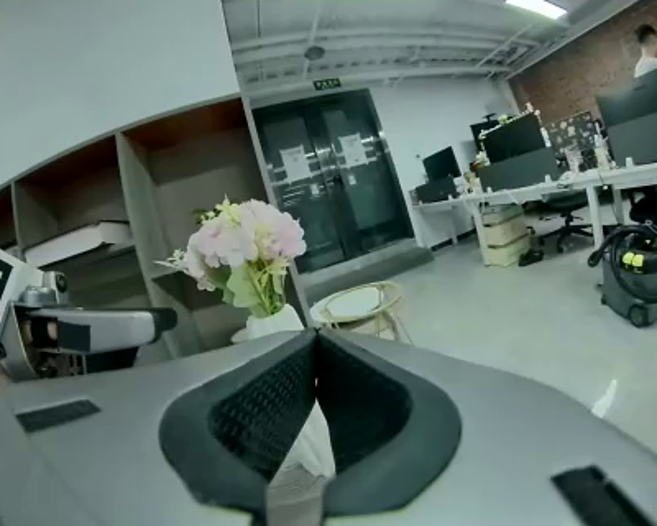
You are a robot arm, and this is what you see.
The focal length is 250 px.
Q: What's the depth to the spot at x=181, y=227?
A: 19.6 in
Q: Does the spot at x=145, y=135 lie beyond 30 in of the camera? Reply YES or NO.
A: NO
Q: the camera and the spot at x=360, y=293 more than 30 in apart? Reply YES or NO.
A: YES
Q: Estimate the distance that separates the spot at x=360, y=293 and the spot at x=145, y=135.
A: 42.4 in
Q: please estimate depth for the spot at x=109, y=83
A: 16.6 in
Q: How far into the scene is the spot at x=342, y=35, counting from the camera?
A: 74.3 in
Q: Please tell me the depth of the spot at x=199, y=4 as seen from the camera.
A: 16.9 in
